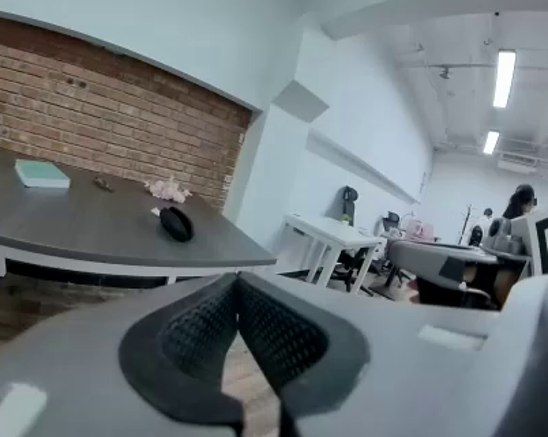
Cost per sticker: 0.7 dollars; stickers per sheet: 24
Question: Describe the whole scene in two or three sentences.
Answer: A dark gripper with textured inner pads is in the foreground, in front of a grey table holding a black oval object, a crumpled pale pink item and a green-topped box-like object. A brick wall is behind the table on the left. On the right, the white room stretches back with more desks, chairs, ceiling lights and a person with dark hair.

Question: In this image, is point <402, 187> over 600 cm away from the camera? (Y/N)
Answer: N

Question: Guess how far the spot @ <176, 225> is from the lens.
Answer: roughly 56.5 cm

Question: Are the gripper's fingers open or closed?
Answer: Closed or nearly closed, with the tips together

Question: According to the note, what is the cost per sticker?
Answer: 0.7 dollars

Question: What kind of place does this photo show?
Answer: It shows an indoor office-like room with desks and chairs.

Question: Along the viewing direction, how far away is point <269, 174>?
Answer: roughly 139.1 cm

